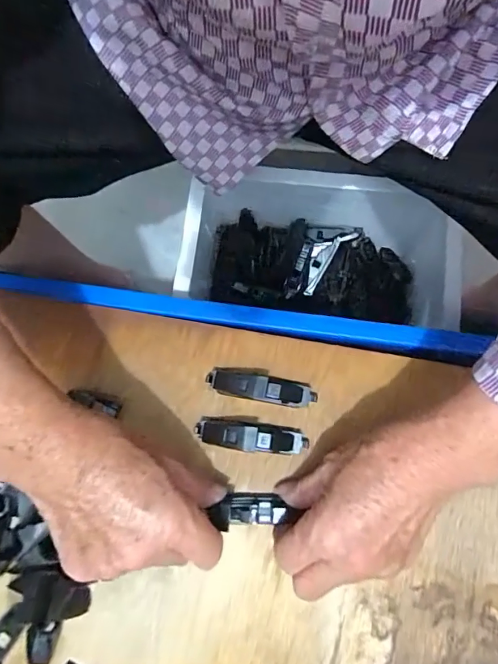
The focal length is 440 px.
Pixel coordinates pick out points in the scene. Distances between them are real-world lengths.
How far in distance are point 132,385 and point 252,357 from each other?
0.323 ft

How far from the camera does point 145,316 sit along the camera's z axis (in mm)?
361

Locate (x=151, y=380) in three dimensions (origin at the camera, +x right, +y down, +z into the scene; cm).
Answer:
(-7.6, 3.8, 35.3)

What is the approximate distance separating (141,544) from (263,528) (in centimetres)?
10.7

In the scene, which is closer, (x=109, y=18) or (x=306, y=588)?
(x=306, y=588)

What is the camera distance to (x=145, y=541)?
0.247m

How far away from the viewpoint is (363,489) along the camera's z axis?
0.251 m

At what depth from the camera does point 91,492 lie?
0.245 metres

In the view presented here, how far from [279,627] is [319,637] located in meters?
0.028

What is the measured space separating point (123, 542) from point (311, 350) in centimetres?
18.5

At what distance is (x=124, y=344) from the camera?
0.358 metres

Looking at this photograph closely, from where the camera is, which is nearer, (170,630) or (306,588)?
(306,588)

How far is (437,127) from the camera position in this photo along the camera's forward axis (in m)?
0.327

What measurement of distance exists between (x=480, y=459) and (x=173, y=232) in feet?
1.959

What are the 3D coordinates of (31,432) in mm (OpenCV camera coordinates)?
(-111, 51, 233)

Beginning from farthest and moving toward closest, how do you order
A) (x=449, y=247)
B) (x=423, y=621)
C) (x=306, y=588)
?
(x=449, y=247)
(x=423, y=621)
(x=306, y=588)

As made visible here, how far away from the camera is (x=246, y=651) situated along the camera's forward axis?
0.310 meters

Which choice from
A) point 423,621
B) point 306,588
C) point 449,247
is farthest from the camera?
point 449,247

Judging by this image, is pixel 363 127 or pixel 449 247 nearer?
pixel 363 127

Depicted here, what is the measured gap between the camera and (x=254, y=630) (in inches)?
12.30

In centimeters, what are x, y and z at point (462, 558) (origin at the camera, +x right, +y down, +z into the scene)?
(15.1, 16.0, 30.8)

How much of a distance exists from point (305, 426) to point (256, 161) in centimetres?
23.5

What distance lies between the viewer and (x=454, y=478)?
0.238 metres
